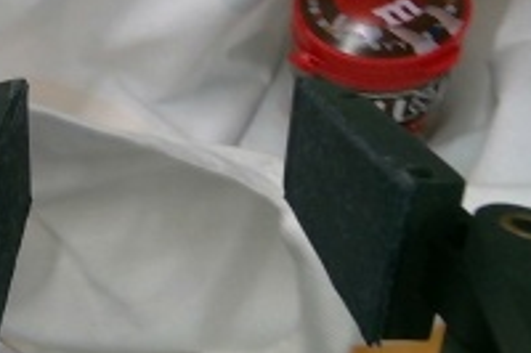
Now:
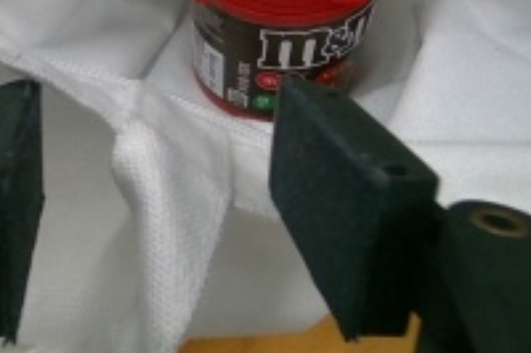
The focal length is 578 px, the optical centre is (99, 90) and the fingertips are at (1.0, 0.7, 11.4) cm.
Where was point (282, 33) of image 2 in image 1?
[376, 96]
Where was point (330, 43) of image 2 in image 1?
[417, 101]
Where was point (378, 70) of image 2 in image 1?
[458, 117]
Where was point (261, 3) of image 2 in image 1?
[358, 75]
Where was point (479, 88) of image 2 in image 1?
out of view
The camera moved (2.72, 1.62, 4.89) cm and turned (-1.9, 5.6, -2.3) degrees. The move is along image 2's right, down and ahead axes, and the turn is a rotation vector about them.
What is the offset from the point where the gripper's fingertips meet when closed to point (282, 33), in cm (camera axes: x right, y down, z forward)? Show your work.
In image 1: (376, 96)
Lens distortion: small
Corrected for the turn = (376, 96) rotated by (1.9, -5.6, 2.3) degrees = (309, 87)
Parallax in y = 87 - 33 = 54 px
Pixels from centre = 87 - 90 = -3 px
Depth = (focal length · move down - pixels from centre · move ahead) / parallax = (578 · 1.62 - (-3) · 4.89) / 54 = (936.36 - (-14.67)) / 54 = 951.03 / 54 = 17.6 cm
Right of the camera = (x - centre x) · depth / focal length = (282 - 99) · 17.6 / 578 = 5.6 cm
Down from the camera = (y - centre y) · depth / focal length = (33 - 90) · 17.6 / 578 = -1.7 cm
Offset = (right, down, depth) - fingertips = (5.6, -1.7, 17.6) - (1.0, 0.7, 11.4) = (4.6, -2.4, 6.2) cm
Is that point where the fingertips would close? no
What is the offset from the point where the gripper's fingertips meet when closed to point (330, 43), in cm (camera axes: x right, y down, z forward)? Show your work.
In image 1: (417, 101)
Lens distortion: small
Corrected for the turn = (417, 101) rotated by (1.9, -5.6, 2.3) degrees = (347, 93)
Parallax in y = 93 - 43 = 50 px
Pixels from centre = 93 - 90 = 3 px
Depth = (focal length · move down - pixels from centre · move ahead) / parallax = (578 · 1.62 - 3 · 4.89) / 50 = (936.36 - 14.67) / 50 = 921.69 / 50 = 18.4 cm
Right of the camera = (x - centre x) · depth / focal length = (330 - 99) · 18.4 / 578 = 7.4 cm
Down from the camera = (y - centre y) · depth / focal length = (43 - 90) · 18.4 / 578 = -1.5 cm
Offset = (right, down, depth) - fingertips = (7.4, -1.5, 18.4) - (1.0, 0.7, 11.4) = (6.4, -2.2, 7.0) cm
Is that point where the fingertips would close? no
